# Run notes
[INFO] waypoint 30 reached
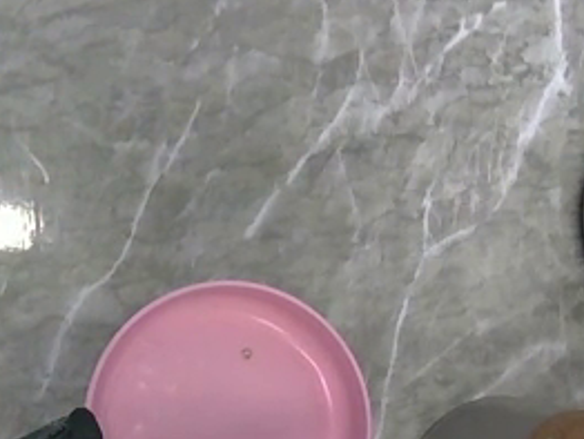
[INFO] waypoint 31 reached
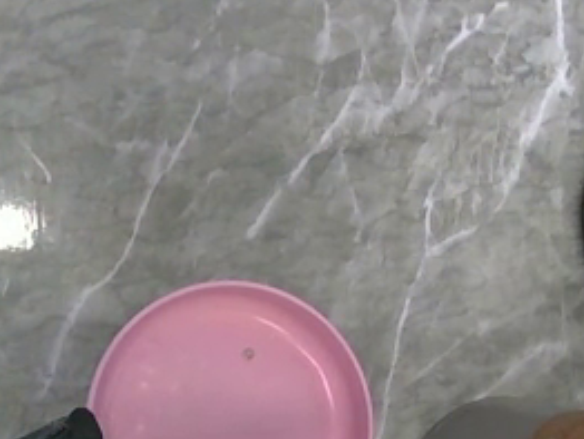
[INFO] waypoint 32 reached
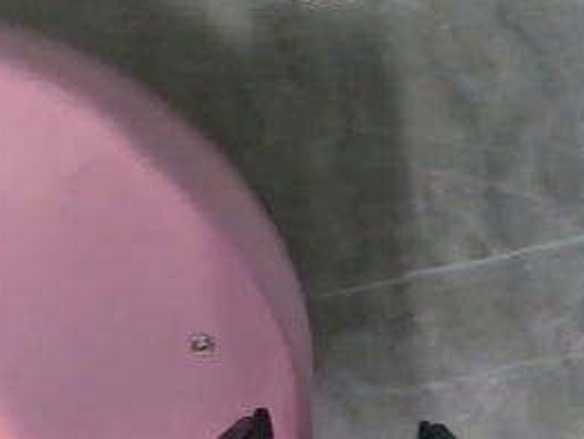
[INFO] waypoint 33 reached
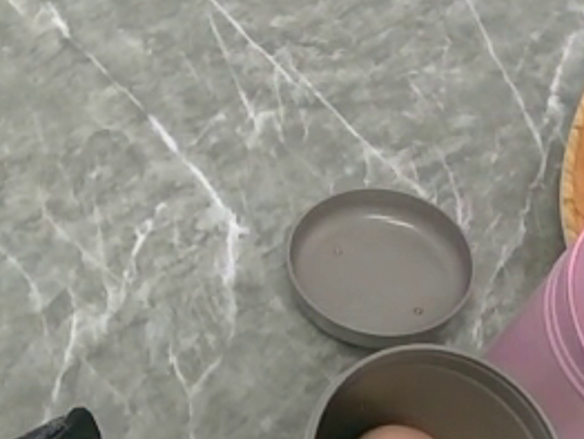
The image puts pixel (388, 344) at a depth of 49.8 cm.
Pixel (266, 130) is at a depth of 59.0 cm.
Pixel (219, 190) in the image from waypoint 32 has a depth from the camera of 13.4 cm.
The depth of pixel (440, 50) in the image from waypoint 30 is 40.7 cm.
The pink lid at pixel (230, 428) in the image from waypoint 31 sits 35.0 cm from the camera.
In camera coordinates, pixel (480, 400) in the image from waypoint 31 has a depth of 40.0 cm.
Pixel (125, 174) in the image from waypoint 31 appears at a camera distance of 35.7 cm.
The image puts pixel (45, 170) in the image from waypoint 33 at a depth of 54.7 cm.
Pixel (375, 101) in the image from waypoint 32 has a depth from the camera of 15.1 cm.
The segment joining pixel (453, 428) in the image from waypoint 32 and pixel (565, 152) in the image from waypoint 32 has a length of 5.9 cm.
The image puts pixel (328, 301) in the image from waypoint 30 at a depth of 38.0 cm.
